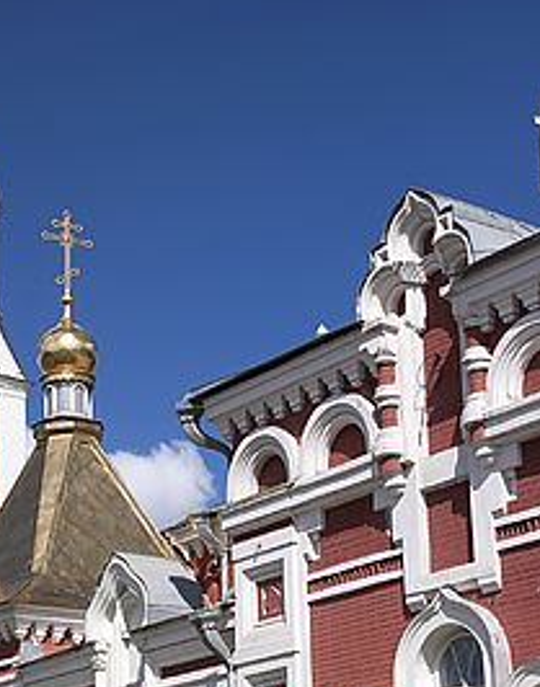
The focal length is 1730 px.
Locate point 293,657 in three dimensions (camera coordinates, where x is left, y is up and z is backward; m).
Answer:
(-0.20, -2.63, -14.43)

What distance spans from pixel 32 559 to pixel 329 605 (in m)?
7.31

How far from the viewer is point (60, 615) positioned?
62.7ft

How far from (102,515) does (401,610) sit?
30.8 ft

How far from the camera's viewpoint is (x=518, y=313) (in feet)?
42.5

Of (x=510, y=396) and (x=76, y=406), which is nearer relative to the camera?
(x=510, y=396)

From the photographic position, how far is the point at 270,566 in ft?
49.0

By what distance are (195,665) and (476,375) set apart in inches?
188

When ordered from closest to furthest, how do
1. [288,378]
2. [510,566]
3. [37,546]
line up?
[510,566] → [288,378] → [37,546]

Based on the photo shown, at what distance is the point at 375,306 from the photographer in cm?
1399

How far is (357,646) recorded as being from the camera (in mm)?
13885

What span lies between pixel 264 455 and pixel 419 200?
9.38 feet

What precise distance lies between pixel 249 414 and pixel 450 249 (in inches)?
113

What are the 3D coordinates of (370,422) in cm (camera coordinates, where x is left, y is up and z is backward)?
(-81, -63, -1401)

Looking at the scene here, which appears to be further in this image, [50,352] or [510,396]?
[50,352]

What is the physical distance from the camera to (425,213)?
1379 cm

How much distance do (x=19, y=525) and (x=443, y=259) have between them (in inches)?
399

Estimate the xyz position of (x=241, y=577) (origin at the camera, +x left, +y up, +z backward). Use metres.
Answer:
(0.25, -2.06, -15.20)

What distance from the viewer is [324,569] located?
1436 centimetres

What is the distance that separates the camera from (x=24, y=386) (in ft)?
113

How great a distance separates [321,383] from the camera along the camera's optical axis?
1464cm

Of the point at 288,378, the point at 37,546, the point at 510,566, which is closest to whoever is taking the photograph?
the point at 510,566

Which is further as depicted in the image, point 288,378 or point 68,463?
point 68,463
